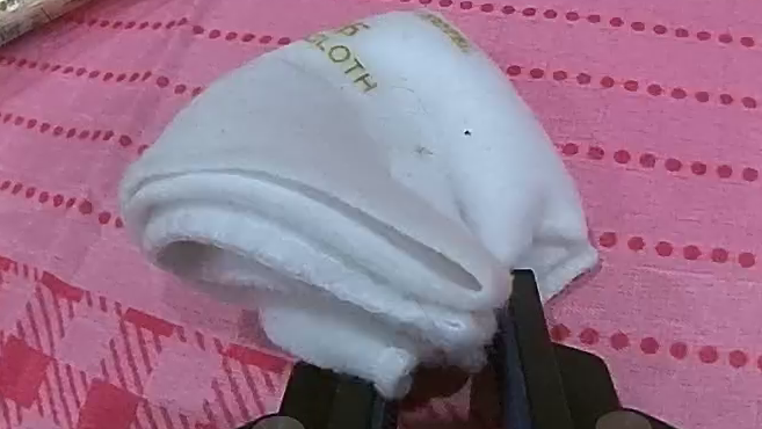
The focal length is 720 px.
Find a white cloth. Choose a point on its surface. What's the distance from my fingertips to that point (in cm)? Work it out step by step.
Where the fingertips would meet: pixel (454, 307), depth ≈ 12.9 cm
White cloth: pixel (364, 182), depth ≈ 10.3 cm
Ahead = object depth − fingertip depth = 10.3 − 12.9 = -2.6 cm
Right of the fingertips ≈ -1.3 cm
Down from the fingertips ≈ -2.6 cm
Distance = √(ahead² + right² + down²) = √((-2.6)² + (-1.3)² + (-2.6)²) = 3.9 cm
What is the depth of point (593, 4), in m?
0.180
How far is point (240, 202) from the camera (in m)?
0.100
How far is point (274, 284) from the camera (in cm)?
10.5
